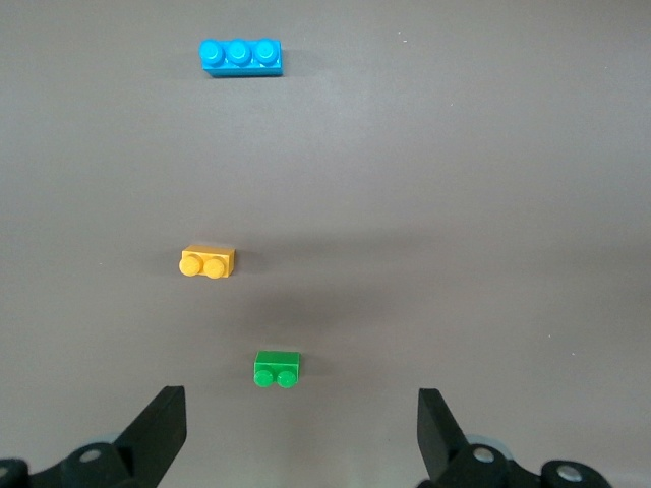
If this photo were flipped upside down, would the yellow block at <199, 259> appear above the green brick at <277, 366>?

No

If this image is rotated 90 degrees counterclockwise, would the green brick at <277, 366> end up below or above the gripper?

Below

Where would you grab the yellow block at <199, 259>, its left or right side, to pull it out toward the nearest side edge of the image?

Left

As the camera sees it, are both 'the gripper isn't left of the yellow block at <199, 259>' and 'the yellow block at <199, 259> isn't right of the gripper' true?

Yes

